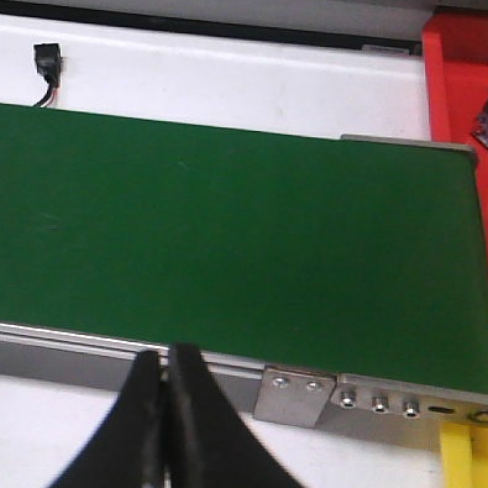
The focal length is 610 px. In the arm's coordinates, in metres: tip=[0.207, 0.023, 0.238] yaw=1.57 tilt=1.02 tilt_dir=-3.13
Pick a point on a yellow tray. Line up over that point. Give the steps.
Yellow tray: at (487, 462)
Going straight down, the gripper lands: below the image
Gap right in the image ≈ 0.154 m
Gap up in the image ≈ 0.052 m
Image right, in the arm's axes = (cos(yaw), sin(yaw)) = (cos(1.57), sin(1.57)) = (0.001, 1.000)
Image up, in the arm's axes = (-sin(yaw), cos(yaw)) = (-1.000, 0.001)
Move = gap right · image right + gap up · image up = 0.154 · (0.001, 1.000) + 0.052 · (-1.000, 0.001) = (-0.052, 0.154) m
New position = tip + move = (0.207, 0.023) + (-0.052, 0.154) = (0.155, 0.177) m
Length of the move = √((-0.052)² + 0.154²) = 0.163 m
Lined up before the move (within 0.02 m)? 0.163 ≥ 0.02, so no
